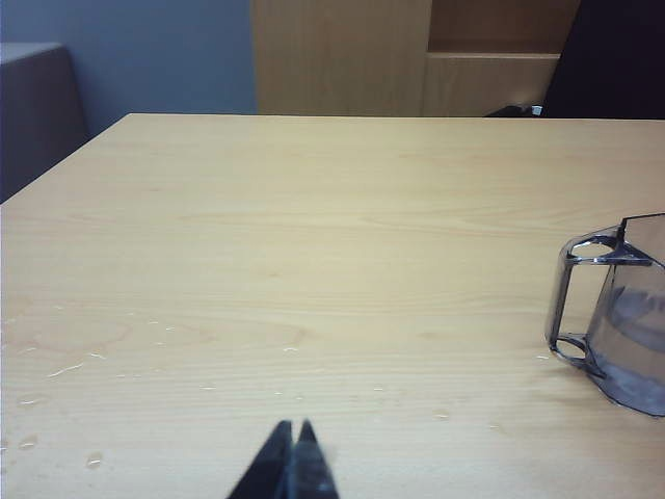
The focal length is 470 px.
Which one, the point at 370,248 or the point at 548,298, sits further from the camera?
the point at 370,248

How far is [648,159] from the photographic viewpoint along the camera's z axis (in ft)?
2.255

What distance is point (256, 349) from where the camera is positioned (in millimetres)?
335

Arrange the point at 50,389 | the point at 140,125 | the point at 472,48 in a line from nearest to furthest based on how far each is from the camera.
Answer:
the point at 50,389
the point at 140,125
the point at 472,48

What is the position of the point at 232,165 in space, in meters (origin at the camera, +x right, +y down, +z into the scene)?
(-0.150, -0.117, 0.650)

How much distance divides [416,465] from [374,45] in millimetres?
1367

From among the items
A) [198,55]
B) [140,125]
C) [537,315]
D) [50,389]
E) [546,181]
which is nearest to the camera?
[50,389]

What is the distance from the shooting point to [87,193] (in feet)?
1.855

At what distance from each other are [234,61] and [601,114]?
52.25 inches

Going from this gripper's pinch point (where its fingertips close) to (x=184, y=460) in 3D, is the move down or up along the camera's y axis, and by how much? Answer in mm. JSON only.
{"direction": "down", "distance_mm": 77}

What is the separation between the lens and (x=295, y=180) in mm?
610

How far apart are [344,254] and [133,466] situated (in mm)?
253

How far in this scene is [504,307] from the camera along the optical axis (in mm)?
381

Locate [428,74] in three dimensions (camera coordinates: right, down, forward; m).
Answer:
(0.267, -0.541, 1.450)

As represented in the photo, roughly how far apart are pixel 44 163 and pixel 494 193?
1708 millimetres

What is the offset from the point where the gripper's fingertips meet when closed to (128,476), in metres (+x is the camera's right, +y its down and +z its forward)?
(-0.103, 0.081, 0.155)

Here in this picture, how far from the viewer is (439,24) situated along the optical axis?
1.658 m

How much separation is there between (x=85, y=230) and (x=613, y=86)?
4.383 feet

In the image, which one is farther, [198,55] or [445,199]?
[198,55]

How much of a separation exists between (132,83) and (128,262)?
1769mm

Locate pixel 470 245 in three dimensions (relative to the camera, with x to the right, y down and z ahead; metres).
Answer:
(0.127, -0.005, 0.467)

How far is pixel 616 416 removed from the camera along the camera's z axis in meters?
0.289

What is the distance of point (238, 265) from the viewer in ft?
1.412

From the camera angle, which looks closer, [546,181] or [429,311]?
[429,311]

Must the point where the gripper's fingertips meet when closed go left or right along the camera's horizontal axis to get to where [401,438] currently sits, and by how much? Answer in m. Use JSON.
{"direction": "right", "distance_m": 0.044}

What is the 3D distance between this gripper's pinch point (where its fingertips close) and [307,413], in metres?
0.202

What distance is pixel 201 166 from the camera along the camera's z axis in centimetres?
64.9
